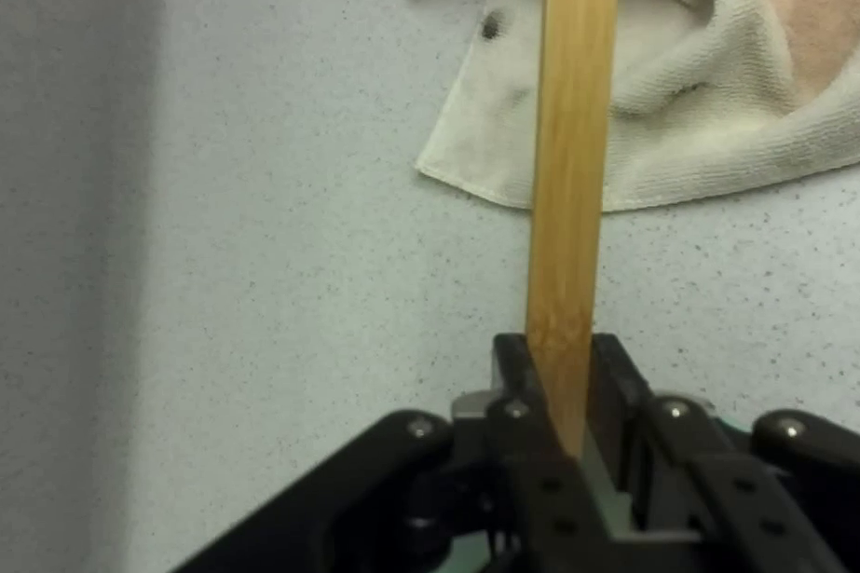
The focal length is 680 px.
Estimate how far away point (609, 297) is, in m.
0.305
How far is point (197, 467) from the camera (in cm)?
43.7
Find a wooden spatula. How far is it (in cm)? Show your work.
Position in the image: (570, 142)
Edges: (532, 201), (600, 206)
Apparent size = sqrt((600 - 532)**2 + (206 - 201)**2) = 68 px
Physical size ~ 1.5 cm
Distance from the camera = focal length * physical size / apparent size = 680 * 1.5 / 68 = 15.0 cm
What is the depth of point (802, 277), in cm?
26.6
